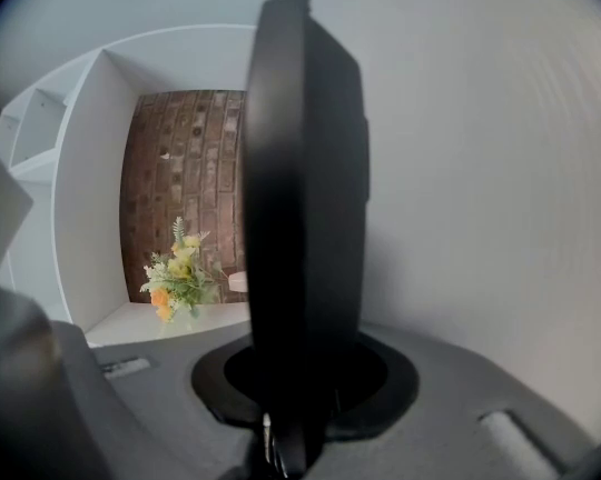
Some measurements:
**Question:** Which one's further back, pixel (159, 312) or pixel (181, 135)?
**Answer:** Of pixel (159, 312) and pixel (181, 135), the more distant from the viewpoint is pixel (181, 135).

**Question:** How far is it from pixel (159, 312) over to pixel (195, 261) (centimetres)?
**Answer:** The straight-line distance between pixel (159, 312) and pixel (195, 261) is 12.9cm.

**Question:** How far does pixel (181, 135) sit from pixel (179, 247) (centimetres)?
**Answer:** Going straight from pixel (179, 247) to pixel (181, 135) covers 43.2cm.

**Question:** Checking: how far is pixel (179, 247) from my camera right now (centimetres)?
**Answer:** The distance between the lens and pixel (179, 247) is 36.4cm.

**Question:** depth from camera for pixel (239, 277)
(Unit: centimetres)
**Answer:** The depth at pixel (239, 277) is 40.4cm.

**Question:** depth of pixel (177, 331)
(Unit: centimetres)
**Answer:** By my estimate, pixel (177, 331) is 31.3cm from the camera.

